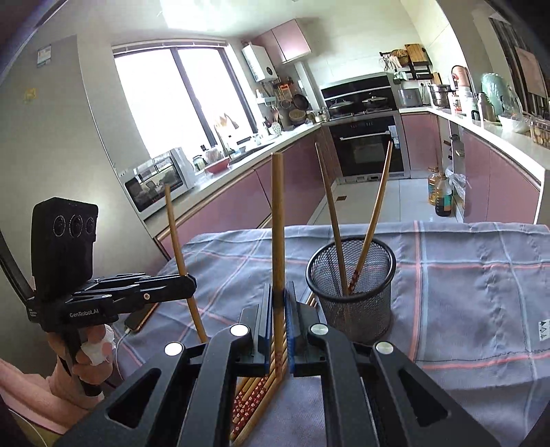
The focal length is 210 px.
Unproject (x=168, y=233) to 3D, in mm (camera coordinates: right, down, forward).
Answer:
(-431, -19, 775)

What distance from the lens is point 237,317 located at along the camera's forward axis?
31.1 centimetres

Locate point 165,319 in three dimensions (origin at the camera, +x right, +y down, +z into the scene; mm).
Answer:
(-219, 161, 357)

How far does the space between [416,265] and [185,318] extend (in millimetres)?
393

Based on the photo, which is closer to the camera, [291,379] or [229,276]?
[291,379]

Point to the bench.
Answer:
[474, 292]

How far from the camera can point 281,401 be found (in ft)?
0.583

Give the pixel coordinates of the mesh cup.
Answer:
[351,292]

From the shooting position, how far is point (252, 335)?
0.079 m

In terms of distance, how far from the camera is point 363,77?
5.840ft

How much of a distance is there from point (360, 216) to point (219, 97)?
6.076 ft

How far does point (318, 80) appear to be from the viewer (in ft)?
7.083

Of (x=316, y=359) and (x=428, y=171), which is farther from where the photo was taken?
(x=428, y=171)

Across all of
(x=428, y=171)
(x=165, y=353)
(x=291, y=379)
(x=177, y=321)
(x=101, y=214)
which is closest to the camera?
(x=165, y=353)

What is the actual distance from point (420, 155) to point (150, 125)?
2515 millimetres

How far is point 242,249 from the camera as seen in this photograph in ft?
1.568

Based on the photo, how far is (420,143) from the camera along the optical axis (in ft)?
5.341

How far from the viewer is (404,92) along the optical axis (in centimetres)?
149.3
